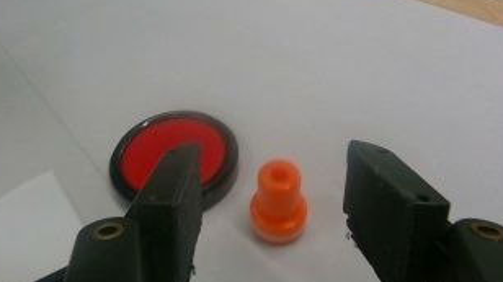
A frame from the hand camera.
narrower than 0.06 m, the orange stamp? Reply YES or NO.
YES.
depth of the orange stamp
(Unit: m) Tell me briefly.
The orange stamp has a depth from the camera of 0.147 m.
